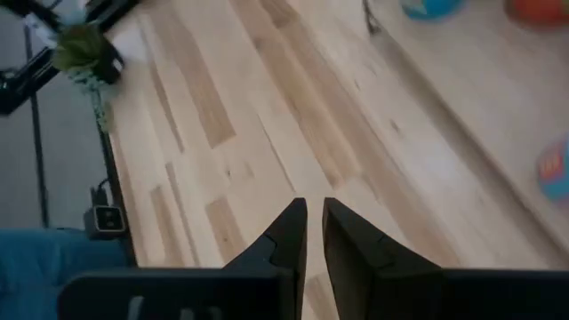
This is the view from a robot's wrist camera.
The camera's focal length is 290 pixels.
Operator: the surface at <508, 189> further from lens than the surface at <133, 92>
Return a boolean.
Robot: False
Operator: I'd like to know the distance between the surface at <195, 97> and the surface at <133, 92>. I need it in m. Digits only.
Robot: 0.163
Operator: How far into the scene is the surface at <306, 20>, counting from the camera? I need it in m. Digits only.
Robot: 0.435
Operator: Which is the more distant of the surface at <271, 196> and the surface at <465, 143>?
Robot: surface at <271, 196>
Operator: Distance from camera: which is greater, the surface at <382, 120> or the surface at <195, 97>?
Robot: surface at <195, 97>
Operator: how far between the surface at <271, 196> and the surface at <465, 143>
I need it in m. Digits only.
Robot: 0.239
